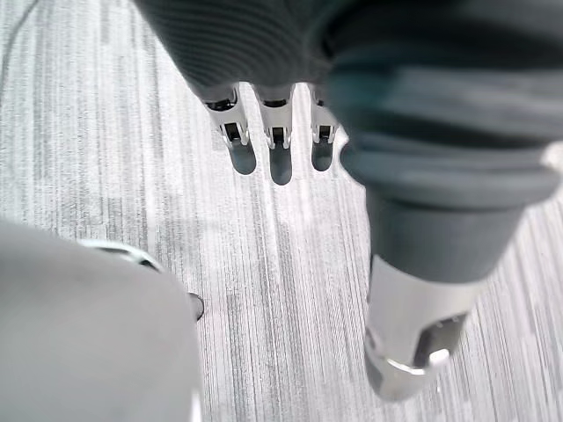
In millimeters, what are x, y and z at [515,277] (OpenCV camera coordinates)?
(807, 208, 947)

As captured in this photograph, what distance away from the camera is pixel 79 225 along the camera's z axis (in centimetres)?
47.2

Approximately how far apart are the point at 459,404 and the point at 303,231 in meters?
0.681

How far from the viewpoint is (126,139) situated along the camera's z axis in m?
0.523

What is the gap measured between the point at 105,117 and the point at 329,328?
66.0cm

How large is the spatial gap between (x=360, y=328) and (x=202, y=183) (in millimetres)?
526

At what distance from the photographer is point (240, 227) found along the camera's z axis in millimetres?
596

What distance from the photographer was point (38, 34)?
0.483 meters

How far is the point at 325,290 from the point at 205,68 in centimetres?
64.0

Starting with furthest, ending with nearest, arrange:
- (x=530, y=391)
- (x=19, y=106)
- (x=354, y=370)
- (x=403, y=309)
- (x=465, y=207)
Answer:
(x=530, y=391), (x=354, y=370), (x=19, y=106), (x=403, y=309), (x=465, y=207)

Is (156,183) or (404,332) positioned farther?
(156,183)

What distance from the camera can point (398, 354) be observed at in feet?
0.266

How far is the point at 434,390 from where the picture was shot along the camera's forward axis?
28.53 inches

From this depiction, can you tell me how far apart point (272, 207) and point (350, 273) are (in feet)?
0.886

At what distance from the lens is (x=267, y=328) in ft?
1.939

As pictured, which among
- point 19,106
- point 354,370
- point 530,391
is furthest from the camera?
point 530,391

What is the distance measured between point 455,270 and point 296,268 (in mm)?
585

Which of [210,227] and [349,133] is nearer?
[349,133]

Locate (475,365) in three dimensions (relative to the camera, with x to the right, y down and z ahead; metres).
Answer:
(0.560, 0.438, 0.796)

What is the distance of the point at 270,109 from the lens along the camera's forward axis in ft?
0.359

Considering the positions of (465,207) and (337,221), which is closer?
(465,207)

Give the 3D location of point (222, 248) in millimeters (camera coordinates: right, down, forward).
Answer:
(-144, 63, 574)

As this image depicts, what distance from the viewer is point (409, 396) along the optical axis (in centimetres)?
10.2
